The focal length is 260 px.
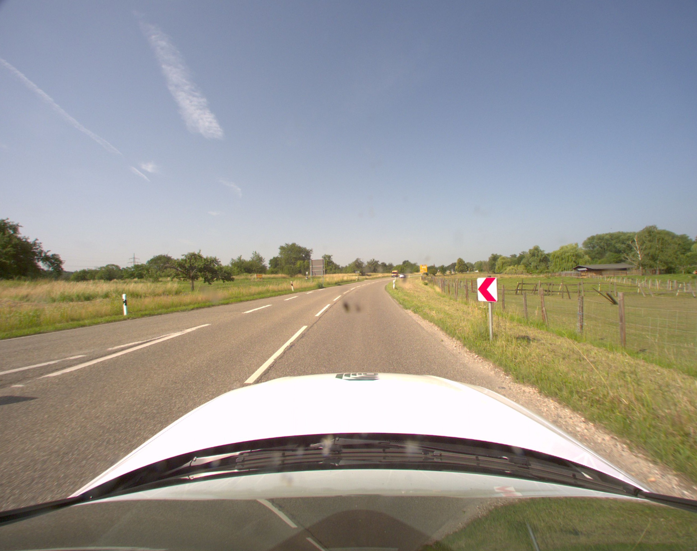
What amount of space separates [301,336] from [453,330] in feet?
12.3

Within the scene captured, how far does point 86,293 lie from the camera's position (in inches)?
785

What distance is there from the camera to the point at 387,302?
564 inches

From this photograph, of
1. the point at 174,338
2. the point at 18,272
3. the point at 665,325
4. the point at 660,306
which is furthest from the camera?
the point at 18,272

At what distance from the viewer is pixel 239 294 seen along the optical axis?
825 inches

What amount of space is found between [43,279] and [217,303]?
29.0 m

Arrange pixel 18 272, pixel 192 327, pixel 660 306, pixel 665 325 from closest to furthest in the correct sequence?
1. pixel 192 327
2. pixel 665 325
3. pixel 660 306
4. pixel 18 272

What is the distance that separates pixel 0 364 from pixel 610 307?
25574mm

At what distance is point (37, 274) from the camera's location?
31.3m

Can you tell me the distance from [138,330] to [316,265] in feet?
103

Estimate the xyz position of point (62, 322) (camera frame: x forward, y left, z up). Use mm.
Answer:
(10440, 11638, -1923)

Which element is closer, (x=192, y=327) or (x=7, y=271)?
(x=192, y=327)

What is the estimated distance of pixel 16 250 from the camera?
1137 inches

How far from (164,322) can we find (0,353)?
377 cm

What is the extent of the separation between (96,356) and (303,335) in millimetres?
4068

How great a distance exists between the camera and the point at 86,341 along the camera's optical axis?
6623mm

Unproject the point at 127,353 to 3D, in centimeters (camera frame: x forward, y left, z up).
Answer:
(535, 464, -161)

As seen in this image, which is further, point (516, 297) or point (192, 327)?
point (516, 297)

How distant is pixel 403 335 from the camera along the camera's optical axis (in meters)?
6.46

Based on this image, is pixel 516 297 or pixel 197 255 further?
pixel 197 255

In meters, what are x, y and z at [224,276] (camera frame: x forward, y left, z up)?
(29.78, 14.67, -0.35)

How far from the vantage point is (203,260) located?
28517mm

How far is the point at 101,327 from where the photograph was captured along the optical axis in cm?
910
